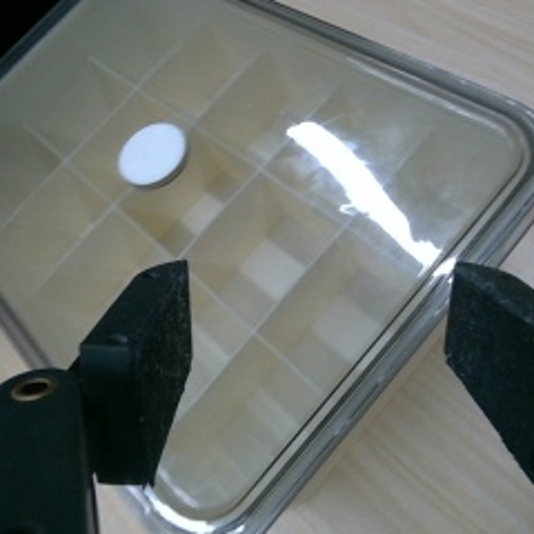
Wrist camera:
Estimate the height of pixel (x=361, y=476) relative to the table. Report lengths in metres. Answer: 0.000 m
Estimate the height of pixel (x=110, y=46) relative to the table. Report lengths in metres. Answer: 0.052 m
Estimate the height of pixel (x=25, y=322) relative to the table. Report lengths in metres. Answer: 0.079 m
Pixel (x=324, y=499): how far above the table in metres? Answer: 0.000 m
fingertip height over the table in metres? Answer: 0.140 m
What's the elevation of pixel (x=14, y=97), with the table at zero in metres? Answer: 0.068 m
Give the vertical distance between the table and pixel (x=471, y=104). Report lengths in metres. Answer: 0.073 m
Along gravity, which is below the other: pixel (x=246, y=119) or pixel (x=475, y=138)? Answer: Pixel (x=246, y=119)
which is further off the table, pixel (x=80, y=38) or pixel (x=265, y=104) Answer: Pixel (x=80, y=38)
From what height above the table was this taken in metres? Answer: 0.243 m
